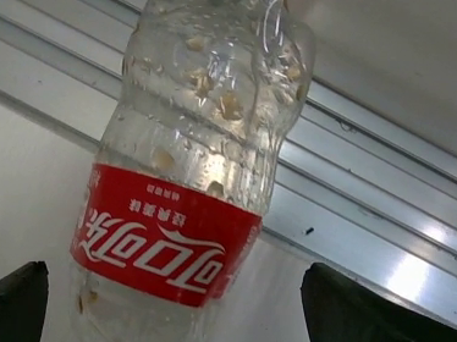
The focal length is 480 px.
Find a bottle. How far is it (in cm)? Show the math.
Pixel: (216, 69)
Opposite edges: (86, 198), (249, 246)
Apparent span = √((249 − 86)² + (246 − 198)²) = 170 px
Actual span ≈ 5.0 cm
Depth = focal length × actual span / apparent span = 480 × 5.0 / 170 = 14.1 cm
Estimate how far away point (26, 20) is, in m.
0.20
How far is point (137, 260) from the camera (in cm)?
13.0
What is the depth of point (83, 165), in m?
0.19
